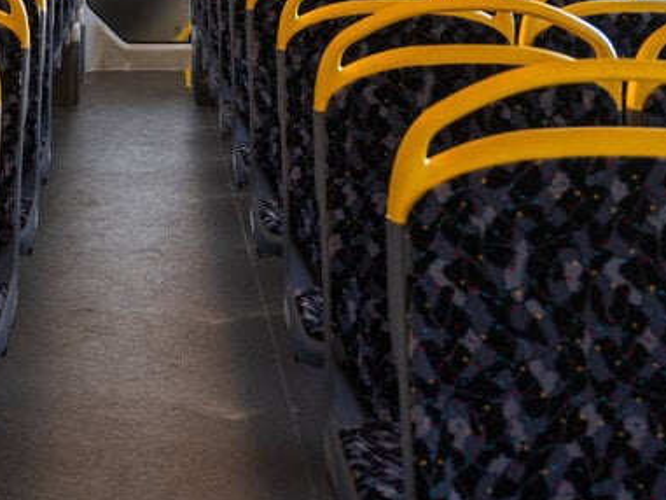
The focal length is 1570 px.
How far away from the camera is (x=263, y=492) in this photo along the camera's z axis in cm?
371

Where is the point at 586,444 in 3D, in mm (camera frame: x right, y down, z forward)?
(304, 235, 1976)

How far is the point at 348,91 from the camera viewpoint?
291 cm

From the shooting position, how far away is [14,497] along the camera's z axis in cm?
363

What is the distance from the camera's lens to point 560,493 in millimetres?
1978

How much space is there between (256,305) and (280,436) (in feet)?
3.88

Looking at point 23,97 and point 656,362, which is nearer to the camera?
point 656,362

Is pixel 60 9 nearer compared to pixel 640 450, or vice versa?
pixel 640 450

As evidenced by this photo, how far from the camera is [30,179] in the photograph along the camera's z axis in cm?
459

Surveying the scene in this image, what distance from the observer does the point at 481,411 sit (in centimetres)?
198

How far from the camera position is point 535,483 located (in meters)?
1.98

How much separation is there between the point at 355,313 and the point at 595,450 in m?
0.97

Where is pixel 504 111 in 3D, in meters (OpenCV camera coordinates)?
(0.28, -0.23, 2.66)

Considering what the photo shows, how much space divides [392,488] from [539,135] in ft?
2.54

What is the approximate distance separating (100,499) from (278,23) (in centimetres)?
124

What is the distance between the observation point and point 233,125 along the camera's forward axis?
5965 millimetres

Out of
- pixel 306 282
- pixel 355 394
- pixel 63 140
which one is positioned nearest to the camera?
pixel 355 394

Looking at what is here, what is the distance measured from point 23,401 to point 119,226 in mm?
2091

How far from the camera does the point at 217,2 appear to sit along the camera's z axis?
631cm

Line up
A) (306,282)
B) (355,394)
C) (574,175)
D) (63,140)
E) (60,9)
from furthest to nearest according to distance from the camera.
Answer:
(63,140)
(60,9)
(306,282)
(355,394)
(574,175)

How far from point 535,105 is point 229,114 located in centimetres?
384

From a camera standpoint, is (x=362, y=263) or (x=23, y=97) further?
(x=23, y=97)

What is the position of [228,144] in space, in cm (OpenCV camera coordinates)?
(-50, -50, 749)
